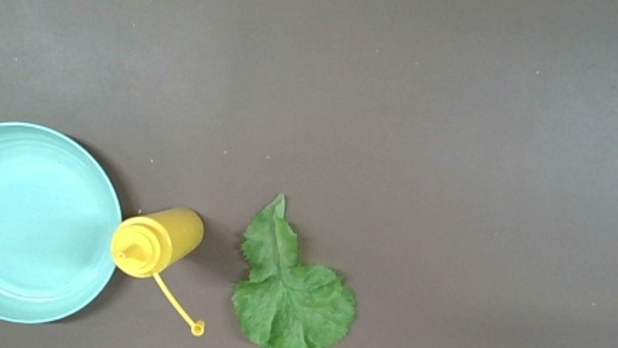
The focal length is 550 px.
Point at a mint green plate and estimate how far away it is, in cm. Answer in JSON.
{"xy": [20, 208], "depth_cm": 55.5}
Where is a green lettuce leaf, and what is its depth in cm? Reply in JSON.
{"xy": [296, 308], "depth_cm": 56.3}
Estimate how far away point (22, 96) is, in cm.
54.3
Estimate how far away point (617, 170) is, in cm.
54.8
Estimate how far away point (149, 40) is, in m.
0.534
